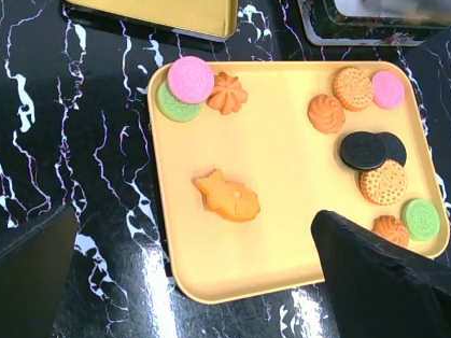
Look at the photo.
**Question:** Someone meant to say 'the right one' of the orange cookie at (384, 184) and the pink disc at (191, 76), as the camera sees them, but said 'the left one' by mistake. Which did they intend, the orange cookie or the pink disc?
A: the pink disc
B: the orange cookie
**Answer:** B: the orange cookie

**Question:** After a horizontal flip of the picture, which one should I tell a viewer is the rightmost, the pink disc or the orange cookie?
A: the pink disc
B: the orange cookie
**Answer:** A: the pink disc

